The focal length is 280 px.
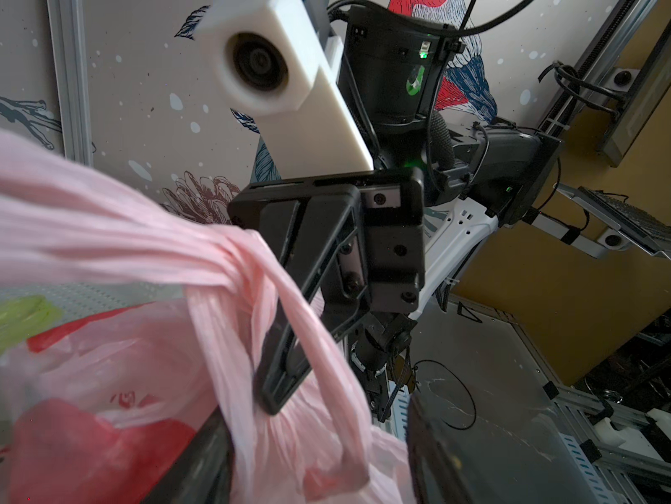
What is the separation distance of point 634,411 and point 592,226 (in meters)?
0.440

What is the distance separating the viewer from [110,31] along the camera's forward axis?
21.94 inches

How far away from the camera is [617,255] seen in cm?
85.2

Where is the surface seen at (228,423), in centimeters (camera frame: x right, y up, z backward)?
(-3.0, -4.4, -7.7)

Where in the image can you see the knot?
[232, 261]

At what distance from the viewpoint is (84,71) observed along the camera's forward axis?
591 mm

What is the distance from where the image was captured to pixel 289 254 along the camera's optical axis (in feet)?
0.402

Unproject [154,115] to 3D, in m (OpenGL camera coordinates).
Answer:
(-0.430, 0.303, -0.640)

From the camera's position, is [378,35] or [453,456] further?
[378,35]

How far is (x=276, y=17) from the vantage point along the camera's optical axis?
89mm

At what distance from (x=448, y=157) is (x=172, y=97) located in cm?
65.9

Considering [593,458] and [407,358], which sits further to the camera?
[593,458]

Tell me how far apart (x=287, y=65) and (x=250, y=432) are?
0.116 metres

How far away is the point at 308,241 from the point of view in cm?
11.9

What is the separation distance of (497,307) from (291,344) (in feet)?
3.309

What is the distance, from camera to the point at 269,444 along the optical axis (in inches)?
3.89

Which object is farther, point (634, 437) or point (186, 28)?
point (634, 437)

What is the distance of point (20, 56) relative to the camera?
0.517m
